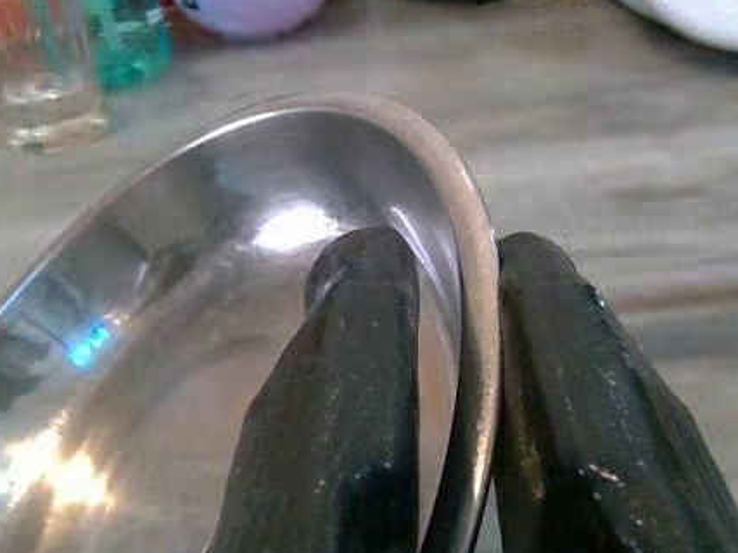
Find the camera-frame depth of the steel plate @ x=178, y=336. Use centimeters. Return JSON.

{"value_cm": 18.3}

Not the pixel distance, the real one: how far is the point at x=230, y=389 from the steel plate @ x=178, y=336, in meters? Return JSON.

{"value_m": 0.025}

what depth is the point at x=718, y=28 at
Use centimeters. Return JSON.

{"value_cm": 37.9}

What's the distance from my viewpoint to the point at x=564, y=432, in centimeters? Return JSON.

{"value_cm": 6.4}

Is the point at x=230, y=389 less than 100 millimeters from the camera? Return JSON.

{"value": false}

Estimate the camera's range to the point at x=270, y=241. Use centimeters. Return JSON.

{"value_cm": 17.8}

